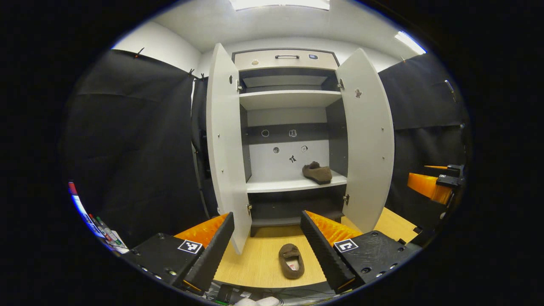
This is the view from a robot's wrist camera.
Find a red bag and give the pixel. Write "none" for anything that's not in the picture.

none

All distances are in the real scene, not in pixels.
What's the distance between the spot at pixel [208, 107] and the spot at pixel [165, 126]?

35.5 inches

Give the pixel coordinates of a shelf. Write "none" for anything that's not in the picture.

[278, 184]

